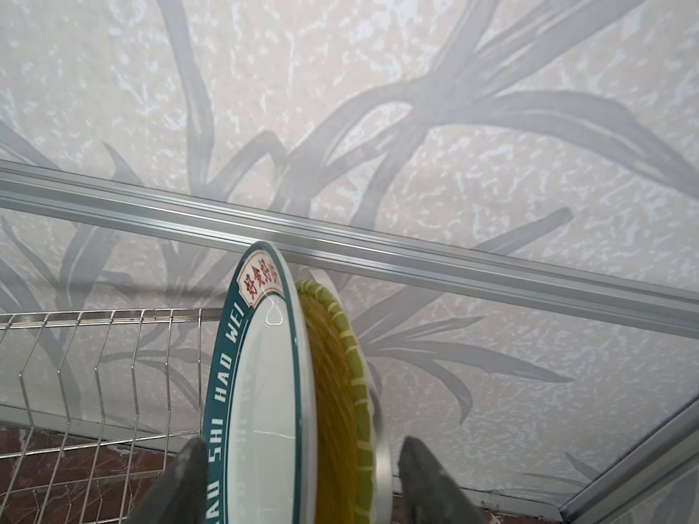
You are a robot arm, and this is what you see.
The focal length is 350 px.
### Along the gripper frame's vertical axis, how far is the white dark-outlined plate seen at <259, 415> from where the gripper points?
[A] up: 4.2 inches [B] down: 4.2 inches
B

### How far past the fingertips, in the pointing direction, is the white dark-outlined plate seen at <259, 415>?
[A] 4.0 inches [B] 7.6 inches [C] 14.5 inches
A

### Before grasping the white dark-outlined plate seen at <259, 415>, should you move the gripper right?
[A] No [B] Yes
A

